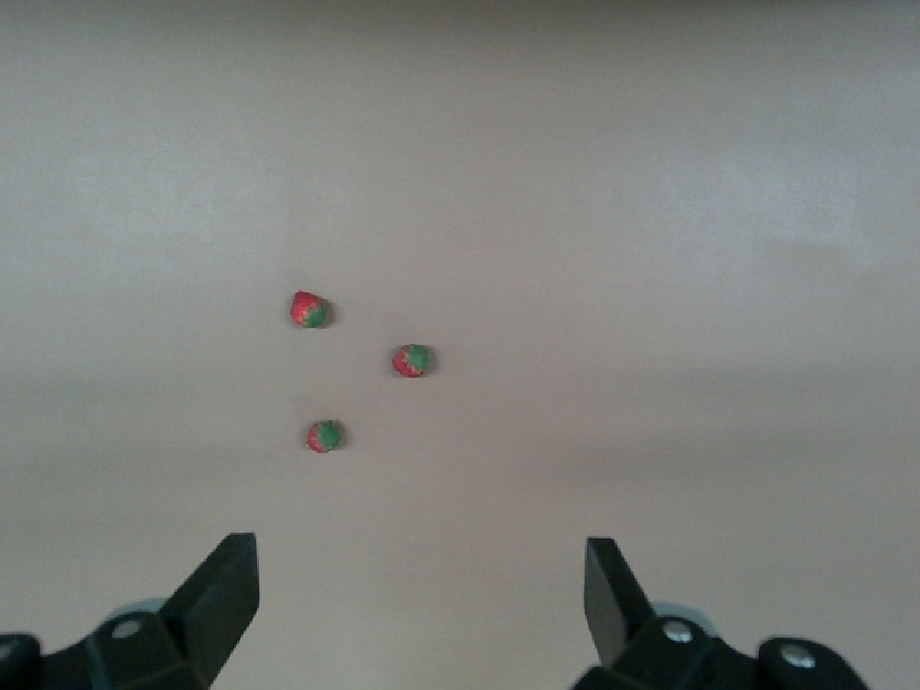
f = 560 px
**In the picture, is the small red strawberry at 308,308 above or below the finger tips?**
above

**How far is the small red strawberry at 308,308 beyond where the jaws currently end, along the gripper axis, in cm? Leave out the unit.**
36.5

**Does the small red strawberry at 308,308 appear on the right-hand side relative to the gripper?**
no

